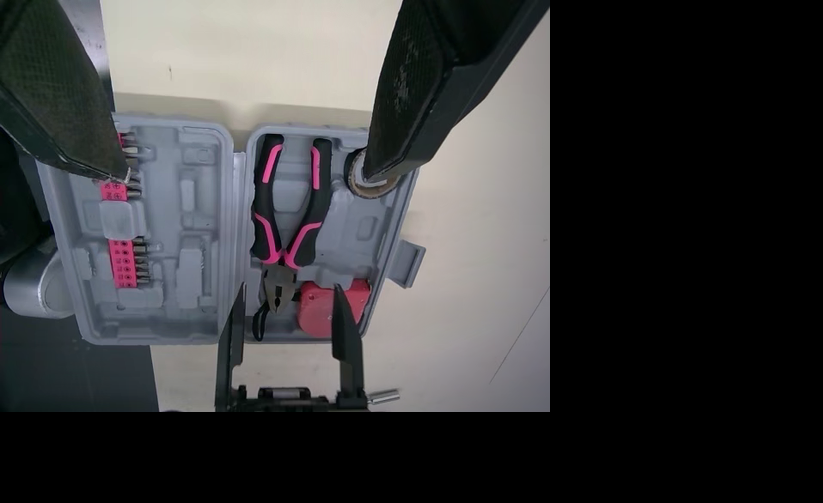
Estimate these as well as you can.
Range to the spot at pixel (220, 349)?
0.214 m.
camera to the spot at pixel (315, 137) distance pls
0.225 m.
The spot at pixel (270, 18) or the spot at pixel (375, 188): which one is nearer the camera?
The spot at pixel (270, 18).
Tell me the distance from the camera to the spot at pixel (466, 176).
0.261 m.
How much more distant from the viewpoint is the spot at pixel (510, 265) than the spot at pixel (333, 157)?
0.084 m.
